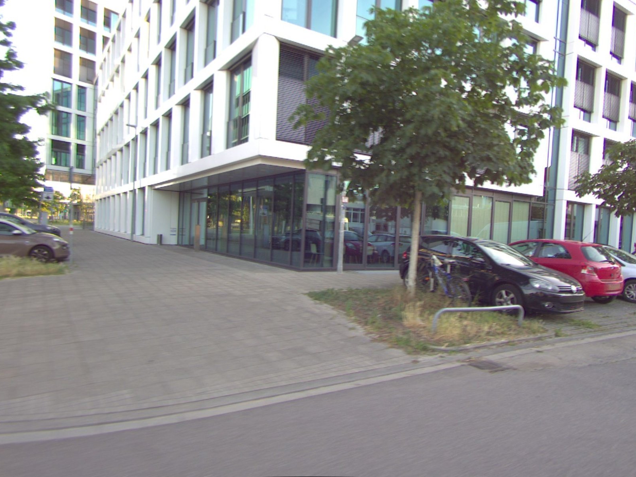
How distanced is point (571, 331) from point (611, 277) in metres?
3.90

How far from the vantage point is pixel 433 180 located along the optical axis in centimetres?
589

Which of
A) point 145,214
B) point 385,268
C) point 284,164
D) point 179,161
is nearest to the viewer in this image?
point 284,164

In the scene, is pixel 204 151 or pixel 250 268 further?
pixel 204 151

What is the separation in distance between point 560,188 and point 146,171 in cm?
2219

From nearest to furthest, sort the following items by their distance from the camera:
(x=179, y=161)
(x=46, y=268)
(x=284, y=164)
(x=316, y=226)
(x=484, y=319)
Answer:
(x=484, y=319) < (x=46, y=268) < (x=284, y=164) < (x=179, y=161) < (x=316, y=226)

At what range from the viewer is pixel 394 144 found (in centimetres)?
647

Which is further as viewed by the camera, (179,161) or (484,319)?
(179,161)

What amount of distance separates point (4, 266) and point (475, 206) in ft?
138

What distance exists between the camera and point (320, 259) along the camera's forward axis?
44.8ft

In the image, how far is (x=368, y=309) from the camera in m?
6.84

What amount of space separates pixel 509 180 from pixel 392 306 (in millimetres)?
2942

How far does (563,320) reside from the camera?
24.5ft

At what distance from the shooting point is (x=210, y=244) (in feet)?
72.8

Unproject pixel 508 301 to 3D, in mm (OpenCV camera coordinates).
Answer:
(3724, 1192, 7705)

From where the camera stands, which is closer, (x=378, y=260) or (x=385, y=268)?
(x=385, y=268)

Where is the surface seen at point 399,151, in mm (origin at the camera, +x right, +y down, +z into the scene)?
(1313, -1347, 6331)

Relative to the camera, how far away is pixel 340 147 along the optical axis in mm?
6472

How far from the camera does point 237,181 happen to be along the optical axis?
60.3ft

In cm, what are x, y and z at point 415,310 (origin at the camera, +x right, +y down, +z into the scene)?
(167, 118, 671)

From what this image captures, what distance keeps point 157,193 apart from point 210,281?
15714mm

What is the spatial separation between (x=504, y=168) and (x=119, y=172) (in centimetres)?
3230

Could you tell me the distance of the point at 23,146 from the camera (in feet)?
33.5
